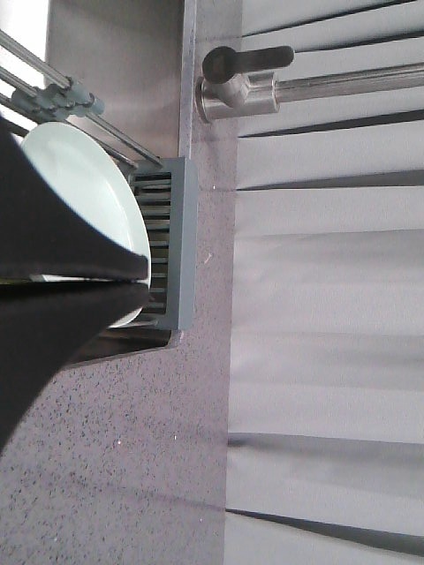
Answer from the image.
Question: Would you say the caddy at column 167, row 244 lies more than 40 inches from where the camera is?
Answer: no

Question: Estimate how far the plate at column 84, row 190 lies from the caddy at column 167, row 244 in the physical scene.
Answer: 4.5 inches

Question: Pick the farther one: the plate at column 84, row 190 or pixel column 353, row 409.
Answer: pixel column 353, row 409

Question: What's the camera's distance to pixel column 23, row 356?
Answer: 2.5 inches

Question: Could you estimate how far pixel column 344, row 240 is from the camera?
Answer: 24.2 inches

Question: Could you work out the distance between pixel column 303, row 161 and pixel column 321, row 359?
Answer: 11.1 inches

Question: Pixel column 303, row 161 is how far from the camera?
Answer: 24.0 inches

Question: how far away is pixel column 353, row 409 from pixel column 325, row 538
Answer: 6.9 inches

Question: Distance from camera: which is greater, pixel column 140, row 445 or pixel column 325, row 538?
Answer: pixel column 325, row 538

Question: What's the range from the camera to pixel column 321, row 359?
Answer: 24.2 inches

